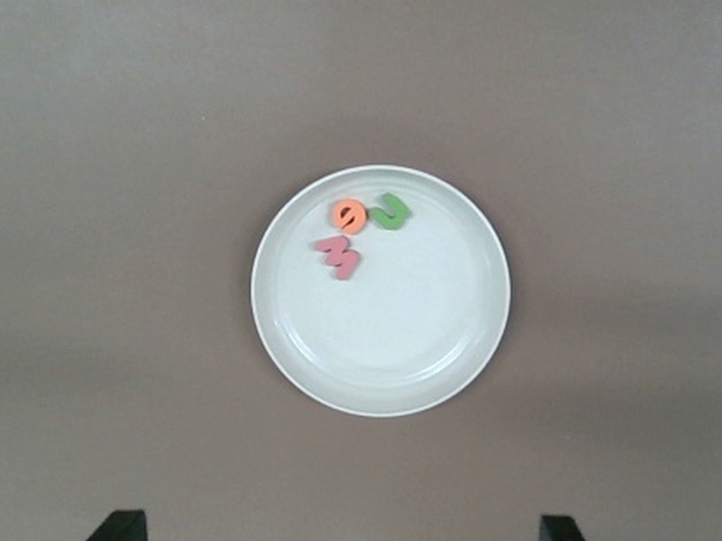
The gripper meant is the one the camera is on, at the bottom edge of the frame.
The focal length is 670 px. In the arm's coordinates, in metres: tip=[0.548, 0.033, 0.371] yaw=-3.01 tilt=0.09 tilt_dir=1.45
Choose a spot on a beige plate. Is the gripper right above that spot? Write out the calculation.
Beige plate: pixel (406, 339)
Spot straight below the gripper: (384, 269)
Offset right in the image ~ 0.017 m
Offset up in the image ~ -0.058 m
Image right, in the arm's axes = (cos(yaw), sin(yaw)) = (cos(-3.01), sin(-3.01)) = (-0.991, -0.131)
Image up, in the arm's axes = (-sin(yaw), cos(yaw)) = (0.131, -0.991)
Move = offset right * image right + offset up * image up = 0.017 * (-0.991, -0.131) + (-0.058) * (0.131, -0.991) = (-0.024, 0.055) m
New position = tip + move = (0.548, 0.033) + (-0.024, 0.055) = (0.524, 0.088) m
Length of the move = sqrt((-0.024)**2 + 0.055**2) = 0.060 m
Lined up (within 0.02 m)? 0.060 >= 0.02, so no
